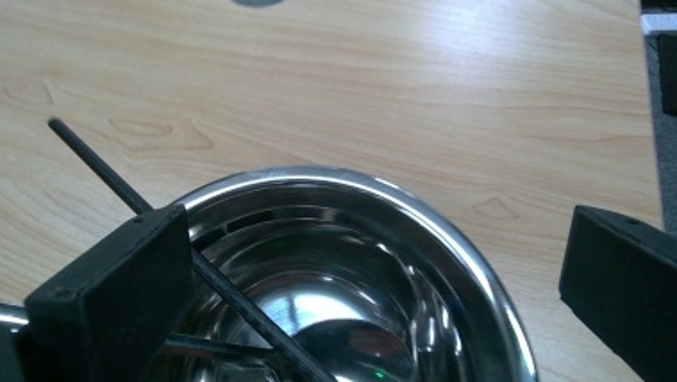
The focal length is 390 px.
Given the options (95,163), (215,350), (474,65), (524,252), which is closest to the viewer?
(215,350)

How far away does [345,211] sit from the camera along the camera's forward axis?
0.141 meters

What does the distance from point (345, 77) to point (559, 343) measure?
17.0 centimetres

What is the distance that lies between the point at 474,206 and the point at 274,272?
10.0 cm

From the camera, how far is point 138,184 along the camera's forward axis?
0.192 meters

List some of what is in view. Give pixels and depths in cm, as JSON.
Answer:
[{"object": "bowl", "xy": [356, 277], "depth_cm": 15.2}]

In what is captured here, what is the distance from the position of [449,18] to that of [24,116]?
25.8cm

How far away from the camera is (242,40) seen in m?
0.242

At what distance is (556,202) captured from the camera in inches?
7.41

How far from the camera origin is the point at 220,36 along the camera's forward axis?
0.800ft

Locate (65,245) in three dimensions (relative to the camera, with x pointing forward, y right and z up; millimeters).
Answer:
(177, -125, -25)

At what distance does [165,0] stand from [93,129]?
109 mm

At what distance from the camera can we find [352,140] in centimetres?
20.6

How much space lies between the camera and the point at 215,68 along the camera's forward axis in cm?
23.0

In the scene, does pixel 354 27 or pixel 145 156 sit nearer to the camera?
pixel 145 156

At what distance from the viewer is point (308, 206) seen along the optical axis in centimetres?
14.2

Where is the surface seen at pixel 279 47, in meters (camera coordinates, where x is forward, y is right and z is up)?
(0.240, -0.036, 0.088)

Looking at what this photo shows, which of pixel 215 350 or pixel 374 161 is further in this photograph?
pixel 374 161
